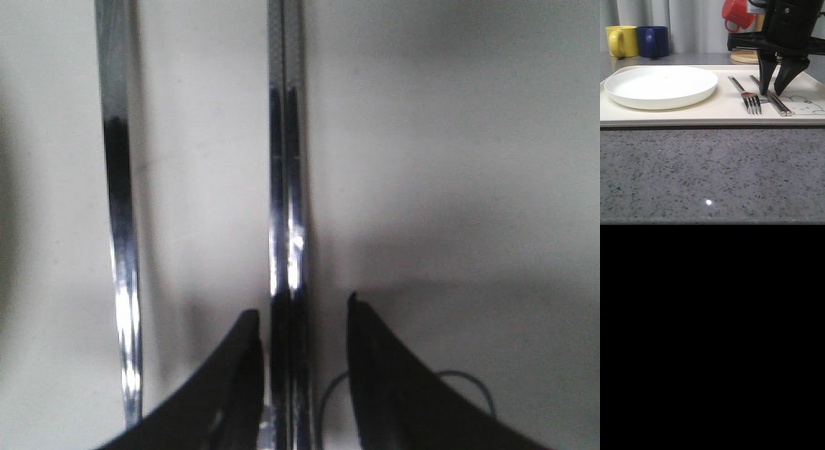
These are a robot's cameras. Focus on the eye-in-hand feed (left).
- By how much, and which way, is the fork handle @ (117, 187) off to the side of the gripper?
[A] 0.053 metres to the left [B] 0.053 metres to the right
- A
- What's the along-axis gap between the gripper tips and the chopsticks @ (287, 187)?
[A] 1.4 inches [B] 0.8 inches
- B
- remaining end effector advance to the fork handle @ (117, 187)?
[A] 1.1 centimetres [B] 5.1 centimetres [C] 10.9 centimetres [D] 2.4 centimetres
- D
